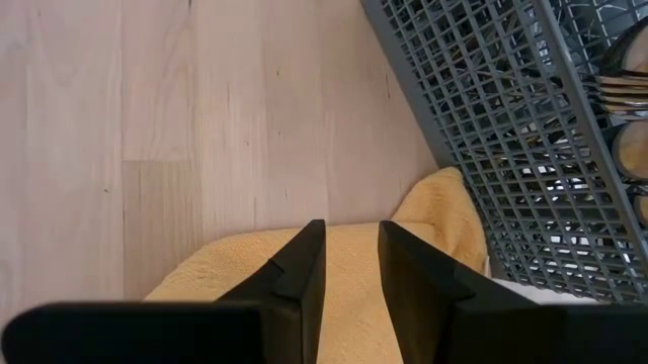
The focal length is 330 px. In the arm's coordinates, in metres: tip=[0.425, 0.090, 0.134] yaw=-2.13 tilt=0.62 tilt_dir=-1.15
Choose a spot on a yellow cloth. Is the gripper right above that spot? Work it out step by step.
Yellow cloth: pixel (435, 213)
Spot straight below the gripper: (269, 231)
Offset right in the picture ≈ 0.147 m
Offset up in the picture ≈ 0.014 m
Picture right, in the arm's axes = (cos(yaw), sin(yaw)) = (cos(-2.13), sin(-2.13)) = (-0.531, -0.848)
Picture up, in the arm's axes = (-sin(yaw), cos(yaw)) = (0.848, -0.531)
Move = offset right · picture right + offset up · picture up = 0.147 · (-0.531, -0.848) + 0.014 · (0.848, -0.531) = (-0.066, -0.132) m
Target = tip + move = (0.425, 0.090) + (-0.066, -0.132) = (0.359, -0.042) m
Distance to move = √((-0.066)² + (-0.132)²) = 0.148 m
Lined up (within 0.02 m)? 0.148 ≥ 0.02, so no
